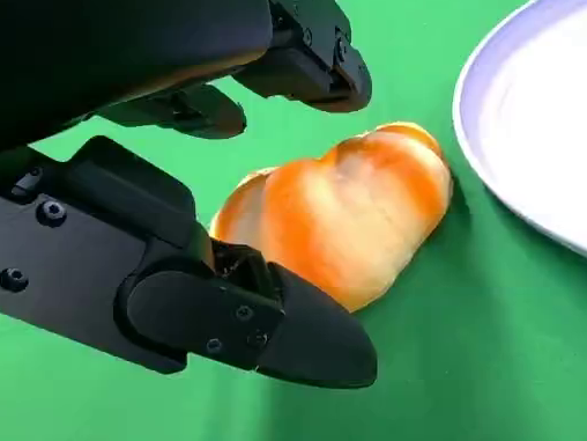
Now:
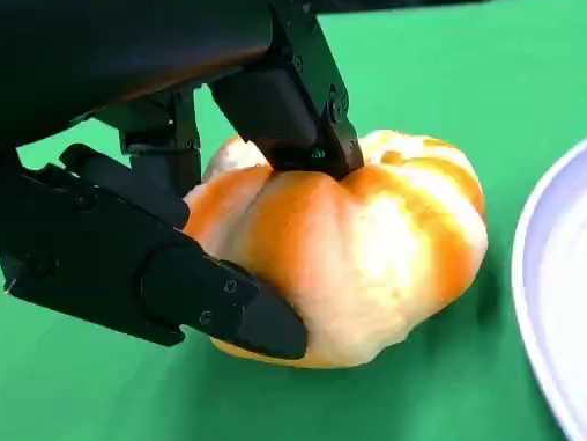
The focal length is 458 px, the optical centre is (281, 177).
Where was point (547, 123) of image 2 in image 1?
[454, 48]
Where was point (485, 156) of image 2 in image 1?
[417, 88]
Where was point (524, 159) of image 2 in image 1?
[446, 79]
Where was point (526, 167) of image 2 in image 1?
[450, 83]
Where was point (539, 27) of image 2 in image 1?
out of view
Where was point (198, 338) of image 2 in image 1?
hidden
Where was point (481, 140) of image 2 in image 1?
[409, 78]
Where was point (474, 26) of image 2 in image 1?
out of view
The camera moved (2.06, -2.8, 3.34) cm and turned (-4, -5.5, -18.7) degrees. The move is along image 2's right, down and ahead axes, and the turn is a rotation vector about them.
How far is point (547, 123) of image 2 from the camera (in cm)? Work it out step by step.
Same point in image 1: (454, 48)
Lens distortion: small
With the camera's turn undone = (454, 48) rotated by (4, 5.5, 18.7) degrees = (550, 81)
Parallax in y = 81 - 123 = -42 px
Pixels from centre = 81 - 177 = -96 px
Depth = (focal length · move down - pixels from centre · move ahead) / parallax = (458 · (-2.8) - (-96) · 3.34) / (-42) = (-1282.4 - (-320.64)) / (-42) = -961.76 / (-42) = 22.9 cm
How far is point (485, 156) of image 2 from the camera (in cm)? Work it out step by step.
Same point in image 1: (417, 88)
Lens distortion: small
With the camera's turn undone = (417, 88) rotated by (4, 5.5, 18.7) degrees = (496, 109)
Parallax in y = 109 - 156 = -47 px
Pixels from centre = 109 - 177 = -68 px
Depth = (focal length · move down - pixels from centre · move ahead) / parallax = (458 · (-2.8) - (-68) · 3.34) / (-47) = (-1282.4 - (-227.12)) / (-47) = -1055.28 / (-47) = 22.5 cm
